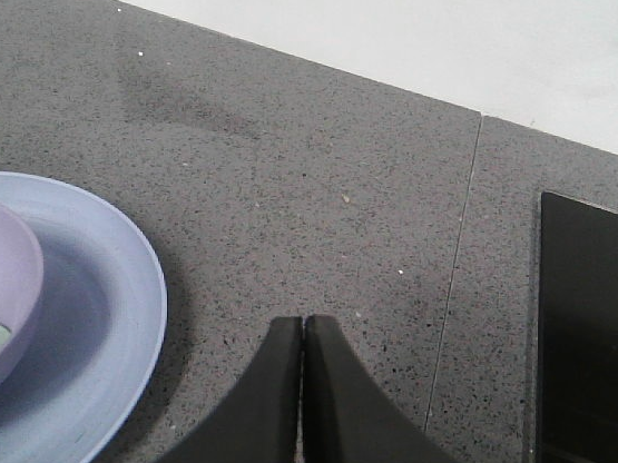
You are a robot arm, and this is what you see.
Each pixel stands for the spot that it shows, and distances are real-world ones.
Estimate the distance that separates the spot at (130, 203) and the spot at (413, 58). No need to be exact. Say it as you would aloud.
thirty centimetres
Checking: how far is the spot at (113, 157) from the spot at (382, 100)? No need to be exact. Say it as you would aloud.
twenty-six centimetres
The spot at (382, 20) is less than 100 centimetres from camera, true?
yes
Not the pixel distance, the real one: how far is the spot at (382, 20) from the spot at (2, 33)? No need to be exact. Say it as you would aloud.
thirty-five centimetres
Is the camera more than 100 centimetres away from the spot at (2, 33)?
no
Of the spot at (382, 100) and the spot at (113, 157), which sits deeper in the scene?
the spot at (382, 100)
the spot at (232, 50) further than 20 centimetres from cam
yes
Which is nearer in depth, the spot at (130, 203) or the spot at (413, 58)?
the spot at (130, 203)
